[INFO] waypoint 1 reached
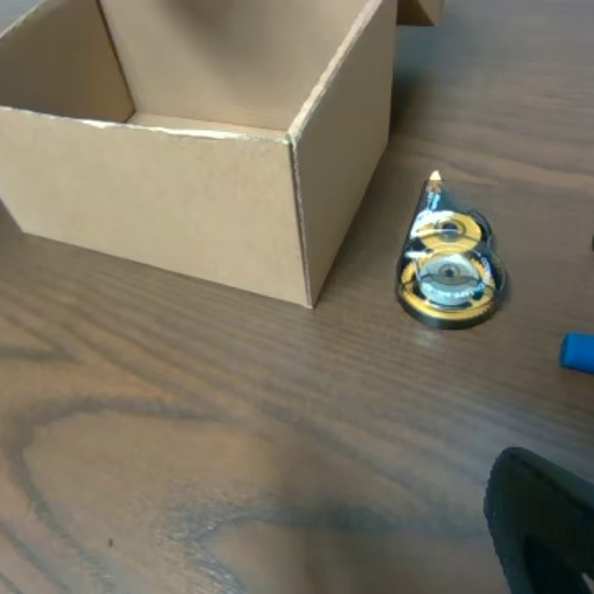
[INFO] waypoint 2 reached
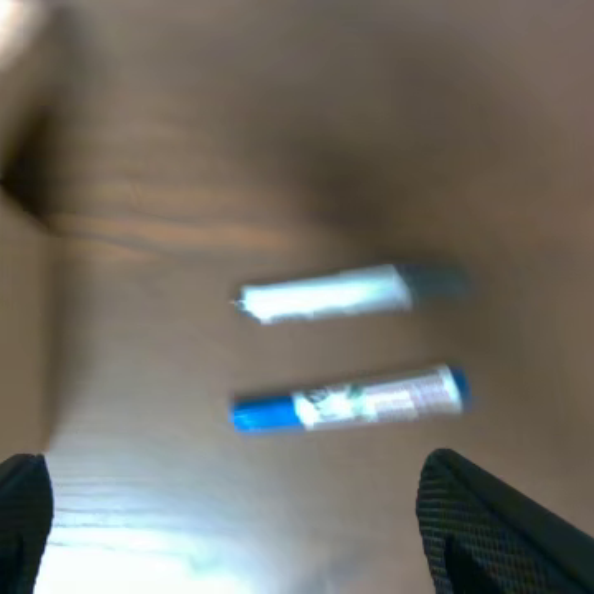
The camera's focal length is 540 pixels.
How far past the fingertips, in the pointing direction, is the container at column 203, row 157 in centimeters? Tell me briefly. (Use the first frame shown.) Around 13.7 cm to go.
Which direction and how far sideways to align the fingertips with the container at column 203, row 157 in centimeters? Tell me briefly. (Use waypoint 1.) Roughly 1.1 cm left.
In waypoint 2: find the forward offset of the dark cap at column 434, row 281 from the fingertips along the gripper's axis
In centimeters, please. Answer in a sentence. The dark cap at column 434, row 281 is 23.5 cm ahead.
